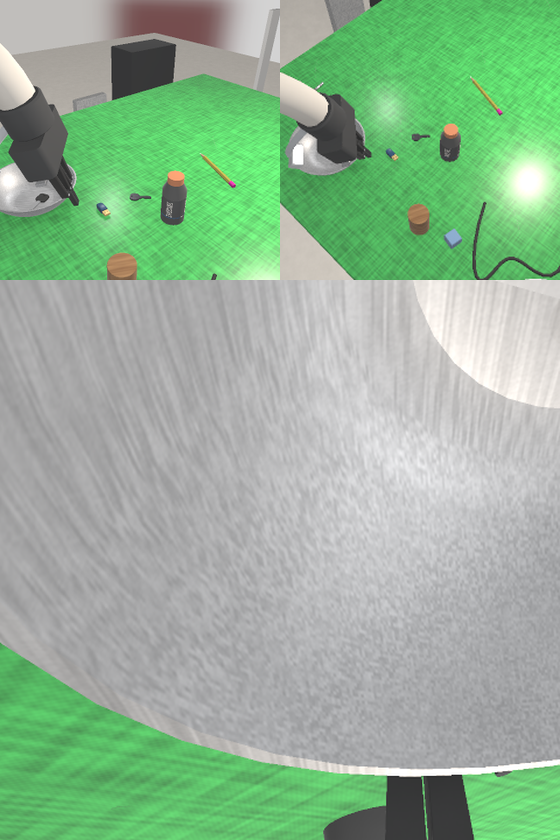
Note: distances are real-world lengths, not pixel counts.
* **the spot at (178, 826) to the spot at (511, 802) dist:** 6.3 in
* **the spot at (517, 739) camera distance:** 4.6 in
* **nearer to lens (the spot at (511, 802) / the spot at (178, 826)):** the spot at (178, 826)
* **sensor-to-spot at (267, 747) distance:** 3.7 in
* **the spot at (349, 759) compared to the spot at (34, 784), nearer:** the spot at (349, 759)
